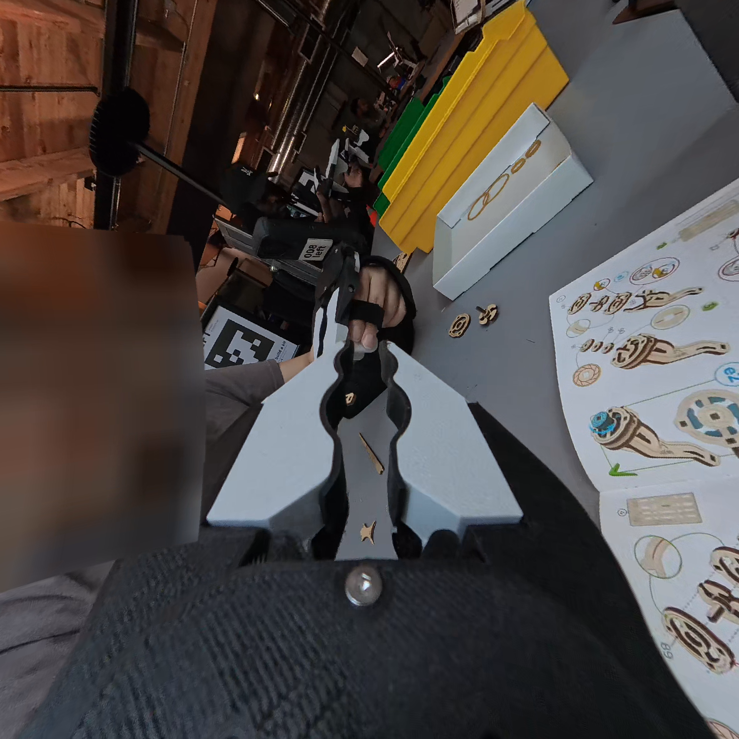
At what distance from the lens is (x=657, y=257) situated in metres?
0.182

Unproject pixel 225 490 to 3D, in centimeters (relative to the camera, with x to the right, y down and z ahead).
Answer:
(-3.2, 2.7, 6.9)

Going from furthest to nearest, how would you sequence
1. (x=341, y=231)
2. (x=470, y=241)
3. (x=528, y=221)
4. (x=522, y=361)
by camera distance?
(x=470, y=241), (x=341, y=231), (x=528, y=221), (x=522, y=361)

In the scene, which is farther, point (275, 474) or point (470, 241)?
point (470, 241)

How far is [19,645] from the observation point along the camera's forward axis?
26.2 centimetres

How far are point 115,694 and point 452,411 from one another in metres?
0.083

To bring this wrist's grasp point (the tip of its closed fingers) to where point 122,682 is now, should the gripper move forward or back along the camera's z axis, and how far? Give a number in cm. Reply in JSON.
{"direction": "back", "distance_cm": 11.2}

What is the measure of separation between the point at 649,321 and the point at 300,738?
20.9 cm

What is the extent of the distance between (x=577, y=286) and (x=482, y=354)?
91mm

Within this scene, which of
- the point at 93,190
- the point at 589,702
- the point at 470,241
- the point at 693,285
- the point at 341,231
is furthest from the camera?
the point at 93,190

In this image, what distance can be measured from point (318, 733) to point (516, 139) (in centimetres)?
52.5

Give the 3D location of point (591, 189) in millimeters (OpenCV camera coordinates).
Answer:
(189, -154, 265)

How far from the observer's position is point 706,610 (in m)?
0.107

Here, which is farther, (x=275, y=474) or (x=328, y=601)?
(x=275, y=474)

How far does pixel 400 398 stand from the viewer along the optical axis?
0.323ft

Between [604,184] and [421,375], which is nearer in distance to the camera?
[421,375]

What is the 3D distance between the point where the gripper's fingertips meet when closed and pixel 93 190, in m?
5.090

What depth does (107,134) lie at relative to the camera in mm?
1415

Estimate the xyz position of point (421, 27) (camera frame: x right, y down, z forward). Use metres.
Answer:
(0.782, -5.128, 4.650)

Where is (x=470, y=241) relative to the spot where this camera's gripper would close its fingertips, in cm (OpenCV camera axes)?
(13.7, -15.9, 26.4)

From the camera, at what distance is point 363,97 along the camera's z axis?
4809mm

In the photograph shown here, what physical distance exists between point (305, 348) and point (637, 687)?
3.415 ft

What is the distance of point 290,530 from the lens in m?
0.066

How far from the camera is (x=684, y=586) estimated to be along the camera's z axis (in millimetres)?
114

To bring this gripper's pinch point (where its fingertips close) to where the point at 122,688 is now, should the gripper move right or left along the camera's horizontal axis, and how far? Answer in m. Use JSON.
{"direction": "left", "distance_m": 0.030}

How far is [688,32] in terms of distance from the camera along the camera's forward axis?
9.87 inches

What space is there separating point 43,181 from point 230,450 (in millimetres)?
4423
